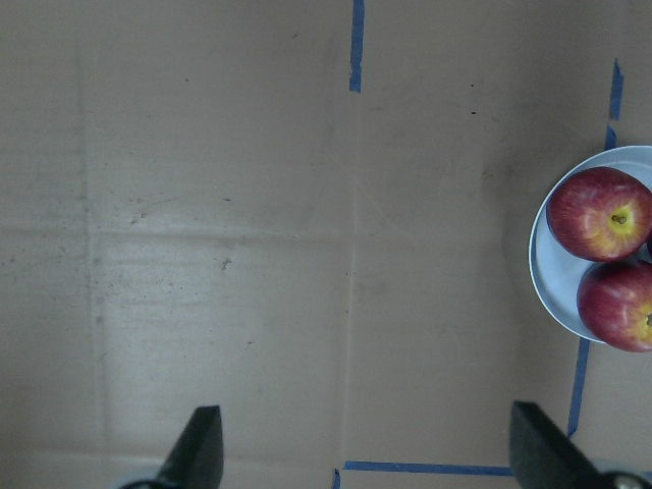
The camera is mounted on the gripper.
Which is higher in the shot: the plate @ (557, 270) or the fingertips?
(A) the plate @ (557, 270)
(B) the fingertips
A

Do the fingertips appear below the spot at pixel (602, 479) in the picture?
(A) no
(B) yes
A

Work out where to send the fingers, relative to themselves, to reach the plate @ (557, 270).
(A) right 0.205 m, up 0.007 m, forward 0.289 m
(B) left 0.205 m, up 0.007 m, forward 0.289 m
A

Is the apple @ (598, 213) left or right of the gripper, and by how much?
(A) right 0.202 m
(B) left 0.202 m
A

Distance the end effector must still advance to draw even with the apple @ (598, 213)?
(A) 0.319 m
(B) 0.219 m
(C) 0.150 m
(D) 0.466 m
B

